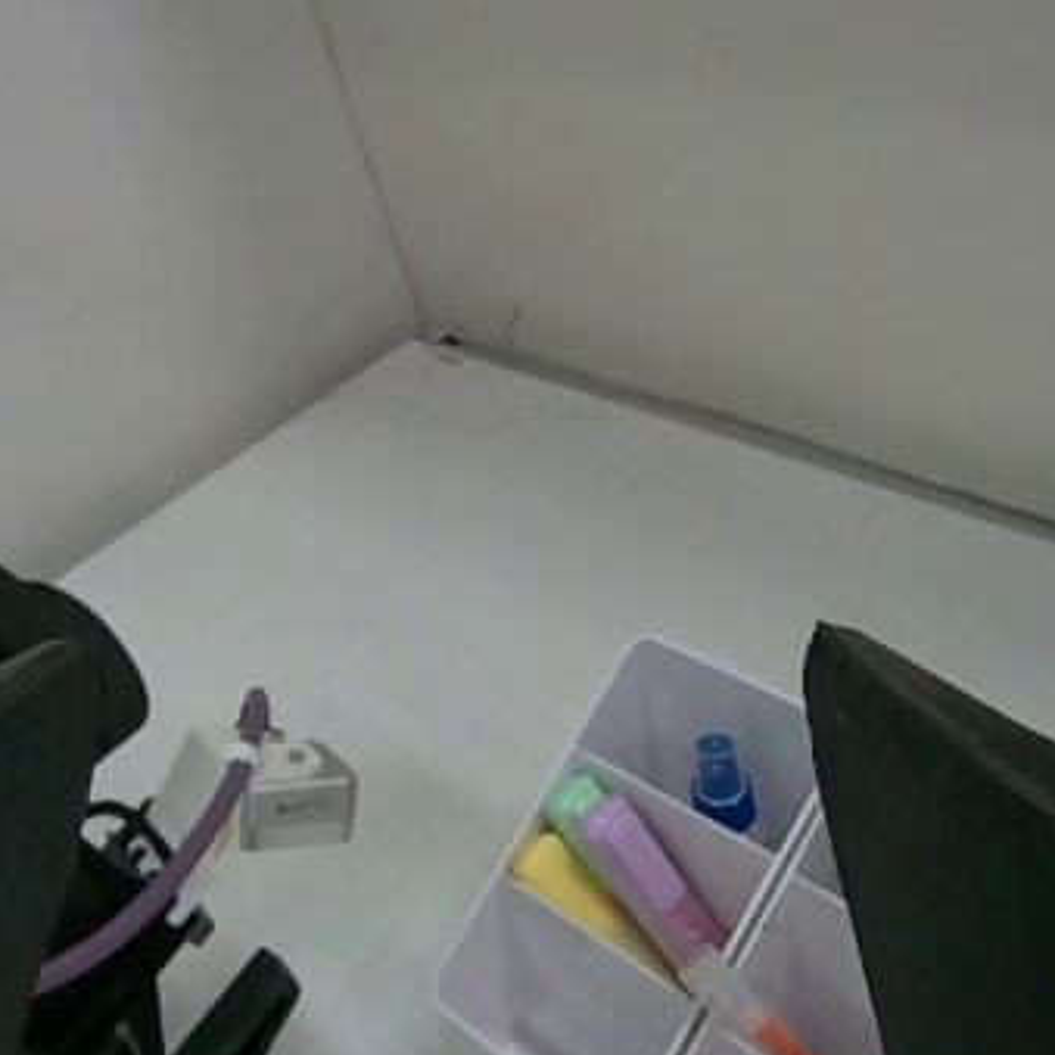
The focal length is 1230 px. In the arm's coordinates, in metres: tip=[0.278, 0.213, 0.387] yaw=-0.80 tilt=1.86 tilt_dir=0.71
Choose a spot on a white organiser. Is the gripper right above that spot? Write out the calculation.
White organiser: at (589, 1047)
Spot straight below the gripper: below the picture
Error right in the picture ≈ -0.032 m
Error up in the picture ≈ 0.174 m
Picture right, in the arm's axes = (cos(yaw), sin(yaw)) = (cos(-0.80), sin(-0.80)) = (0.697, -0.717)
Picture up, in the arm's axes = (-sin(yaw), cos(yaw)) = (0.717, 0.697)
Move = error right × picture right + error up × picture up = -0.032 × (0.697, -0.717) + 0.174 × (0.717, 0.697) = (0.102, 0.144) m
Goal = tip + move = (0.278, 0.213) + (0.102, 0.144) = (0.380, 0.357) m
Distance to move = √(0.102² + 0.144²) = 0.176 m
Lined up (within 0.02 m)? 0.176 ≥ 0.02, so no
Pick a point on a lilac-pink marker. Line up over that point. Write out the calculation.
Lilac-pink marker: at (651, 885)
Spot straight below the gripper: below the picture
Error right in the picture ≈ 0.005 m
Error up in the picture ≈ 0.183 m
Picture right, in the arm's axes = (cos(yaw), sin(yaw)) = (cos(-0.80), sin(-0.80)) = (0.697, -0.717)
Picture up, in the arm's axes = (-sin(yaw), cos(yaw)) = (0.717, 0.697)
Move = error right × picture right + error up × picture up = 0.005 × (0.697, -0.717) + 0.183 × (0.717, 0.697) = (0.135, 0.124) m
Goal = tip + move = (0.278, 0.213) + (0.135, 0.124) = (0.413, 0.337) m
Distance to move = √(0.135² + 0.124²) = 0.183 m
Lined up already (within 0.02 m)? 0.183 ≥ 0.02, so no
